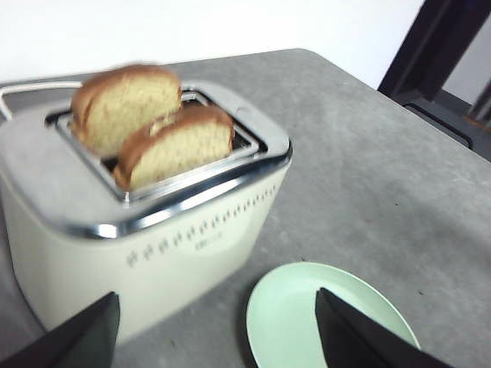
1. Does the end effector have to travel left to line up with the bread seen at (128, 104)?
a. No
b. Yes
b. Yes
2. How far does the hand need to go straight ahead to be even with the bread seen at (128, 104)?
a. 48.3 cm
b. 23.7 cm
b. 23.7 cm
